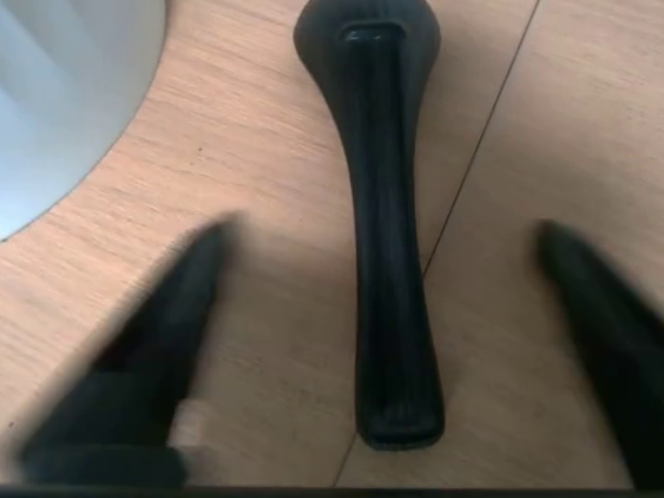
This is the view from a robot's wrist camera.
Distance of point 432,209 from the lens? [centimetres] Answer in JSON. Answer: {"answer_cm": 16.4}
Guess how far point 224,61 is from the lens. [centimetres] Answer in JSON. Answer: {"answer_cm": 18.4}
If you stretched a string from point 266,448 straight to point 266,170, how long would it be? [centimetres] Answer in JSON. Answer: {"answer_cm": 9.7}
